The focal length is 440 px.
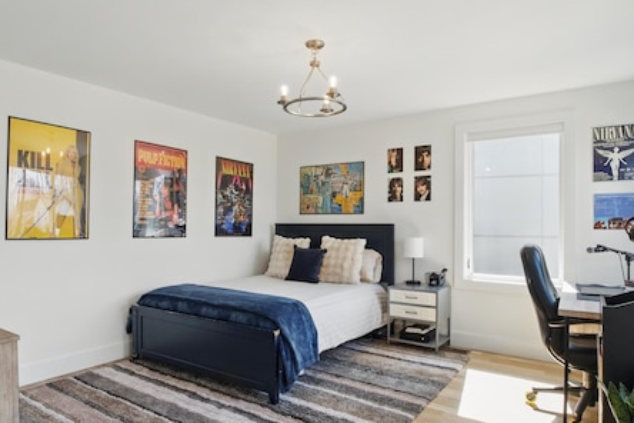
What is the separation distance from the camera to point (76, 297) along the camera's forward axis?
140 inches

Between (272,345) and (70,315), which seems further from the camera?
(70,315)

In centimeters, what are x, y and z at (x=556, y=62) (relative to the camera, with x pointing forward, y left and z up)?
(329, -171, 107)

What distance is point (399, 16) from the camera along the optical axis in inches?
101

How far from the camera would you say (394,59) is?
10.5ft

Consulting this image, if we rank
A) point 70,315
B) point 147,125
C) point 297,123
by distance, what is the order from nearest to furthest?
1. point 70,315
2. point 147,125
3. point 297,123

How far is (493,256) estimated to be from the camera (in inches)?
175

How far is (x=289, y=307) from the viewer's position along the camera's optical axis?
3216 millimetres

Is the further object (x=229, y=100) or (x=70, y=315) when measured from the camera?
(x=229, y=100)

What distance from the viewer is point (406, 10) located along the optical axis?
2.49m

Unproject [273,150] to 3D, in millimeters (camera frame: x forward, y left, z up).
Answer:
(5678, 563, 767)

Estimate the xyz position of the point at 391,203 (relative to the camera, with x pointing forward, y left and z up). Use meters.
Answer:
(4.88, -0.81, 0.08)

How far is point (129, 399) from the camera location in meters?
2.96

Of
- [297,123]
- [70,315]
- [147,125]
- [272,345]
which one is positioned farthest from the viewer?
[297,123]

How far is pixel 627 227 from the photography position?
313 cm

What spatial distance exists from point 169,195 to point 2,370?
2726mm

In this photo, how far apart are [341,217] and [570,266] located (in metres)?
2.33

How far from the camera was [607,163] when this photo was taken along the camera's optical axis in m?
3.80

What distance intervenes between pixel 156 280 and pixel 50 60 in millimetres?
2047

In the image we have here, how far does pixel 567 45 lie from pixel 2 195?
158 inches

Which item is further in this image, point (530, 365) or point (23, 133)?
point (530, 365)

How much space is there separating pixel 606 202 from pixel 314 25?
113 inches

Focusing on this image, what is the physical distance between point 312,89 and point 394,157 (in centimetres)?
142
